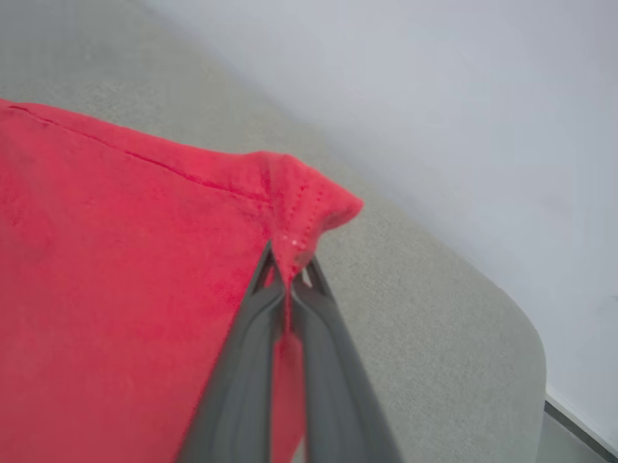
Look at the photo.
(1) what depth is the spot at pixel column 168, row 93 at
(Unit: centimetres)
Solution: about 37.4 centimetres
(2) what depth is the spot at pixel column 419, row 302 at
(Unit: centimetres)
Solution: about 37.7 centimetres
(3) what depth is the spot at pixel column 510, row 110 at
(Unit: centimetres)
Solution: about 42.2 centimetres
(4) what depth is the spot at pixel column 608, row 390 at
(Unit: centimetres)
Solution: about 64.8 centimetres
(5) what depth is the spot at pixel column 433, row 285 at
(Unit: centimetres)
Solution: about 39.9 centimetres
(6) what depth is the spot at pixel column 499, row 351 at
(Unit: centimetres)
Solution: about 39.7 centimetres
